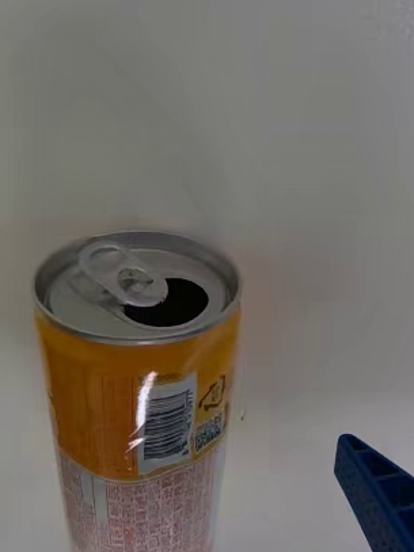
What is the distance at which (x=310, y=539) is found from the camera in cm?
20.5

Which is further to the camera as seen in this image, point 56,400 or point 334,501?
point 334,501

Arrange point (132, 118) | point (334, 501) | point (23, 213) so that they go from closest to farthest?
point (132, 118), point (23, 213), point (334, 501)

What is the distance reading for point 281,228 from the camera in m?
0.146

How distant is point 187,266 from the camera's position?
5.57 inches

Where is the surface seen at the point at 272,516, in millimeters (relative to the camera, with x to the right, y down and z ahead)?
(25, 93, 204)

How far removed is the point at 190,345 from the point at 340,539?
0.130 metres

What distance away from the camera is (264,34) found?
0.124 m

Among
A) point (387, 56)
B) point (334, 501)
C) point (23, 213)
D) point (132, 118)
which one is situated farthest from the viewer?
point (334, 501)

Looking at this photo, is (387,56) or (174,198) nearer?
(387,56)

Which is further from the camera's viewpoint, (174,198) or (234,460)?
(234,460)

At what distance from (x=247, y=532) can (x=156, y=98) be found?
0.170 m

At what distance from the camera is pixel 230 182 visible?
5.65 inches

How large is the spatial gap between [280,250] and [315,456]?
0.078 meters

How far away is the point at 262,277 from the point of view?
155mm

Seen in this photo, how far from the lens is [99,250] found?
13.8 cm

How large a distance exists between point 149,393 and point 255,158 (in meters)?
0.065

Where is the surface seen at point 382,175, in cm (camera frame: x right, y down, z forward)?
(4.1, -2.4, 13.3)

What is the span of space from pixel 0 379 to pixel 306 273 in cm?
13.1

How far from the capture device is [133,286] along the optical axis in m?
0.130

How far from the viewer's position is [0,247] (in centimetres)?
17.4

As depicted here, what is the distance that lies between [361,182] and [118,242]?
0.065 meters

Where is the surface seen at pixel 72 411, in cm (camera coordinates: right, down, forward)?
(-3.3, 3.3, 12.6)
